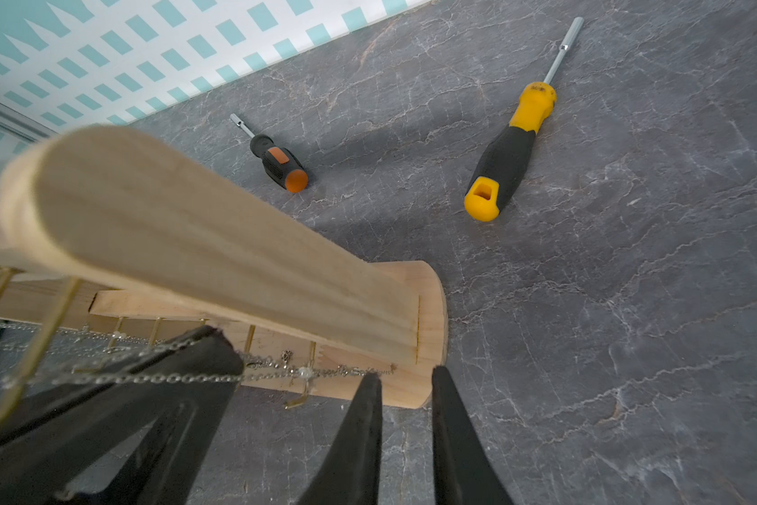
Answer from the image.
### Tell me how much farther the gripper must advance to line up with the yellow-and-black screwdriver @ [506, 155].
0.153 m.

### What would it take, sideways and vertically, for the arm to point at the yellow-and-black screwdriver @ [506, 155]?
0.072 m to the right and 0.033 m up.

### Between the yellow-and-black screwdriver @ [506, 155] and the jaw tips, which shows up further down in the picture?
The jaw tips.

